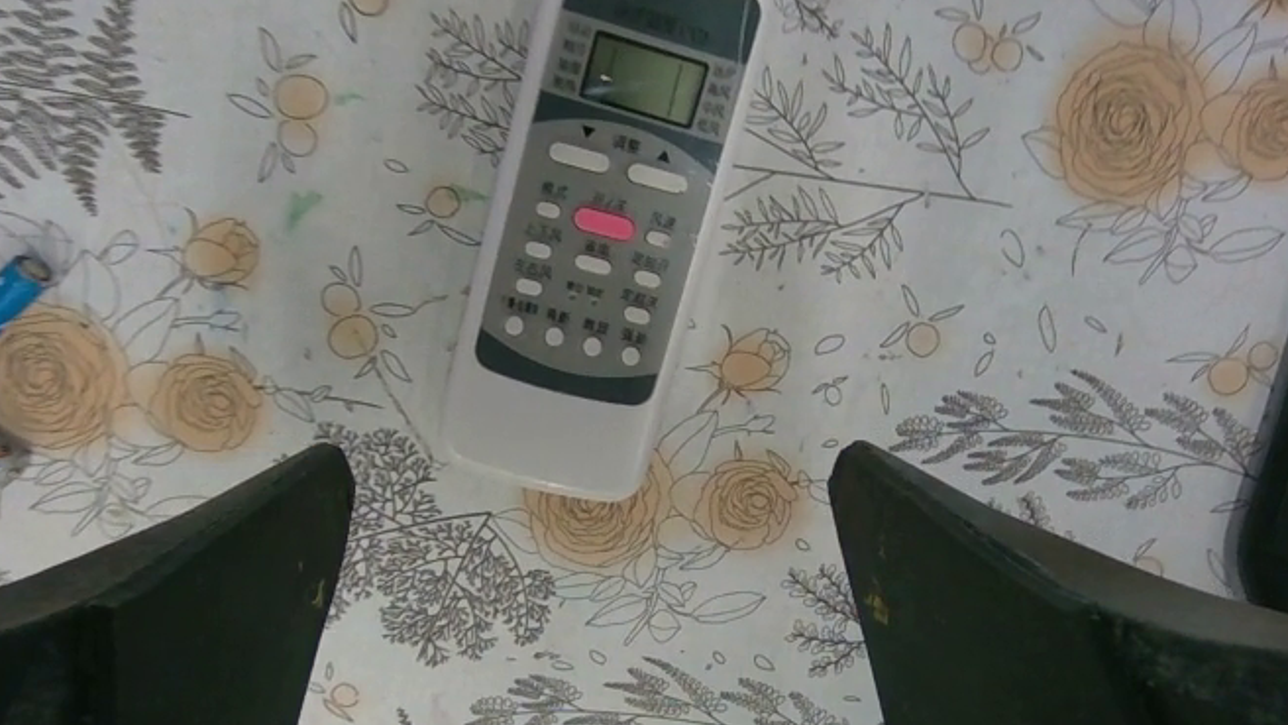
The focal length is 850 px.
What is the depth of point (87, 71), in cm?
20.5
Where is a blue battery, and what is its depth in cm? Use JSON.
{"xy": [22, 279], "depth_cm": 20.5}
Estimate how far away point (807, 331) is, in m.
0.226
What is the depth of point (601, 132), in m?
0.198
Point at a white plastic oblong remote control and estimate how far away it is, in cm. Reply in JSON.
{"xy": [646, 36], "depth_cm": 19.4}
